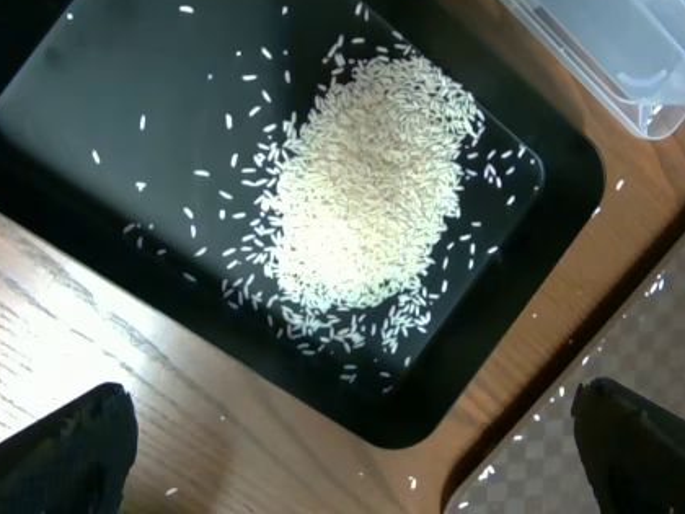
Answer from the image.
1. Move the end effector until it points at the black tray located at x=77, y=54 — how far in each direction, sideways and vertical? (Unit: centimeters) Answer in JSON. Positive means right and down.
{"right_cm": -12.7, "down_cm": -3.4}
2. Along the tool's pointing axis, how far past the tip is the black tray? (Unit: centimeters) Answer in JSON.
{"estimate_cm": 18.2}
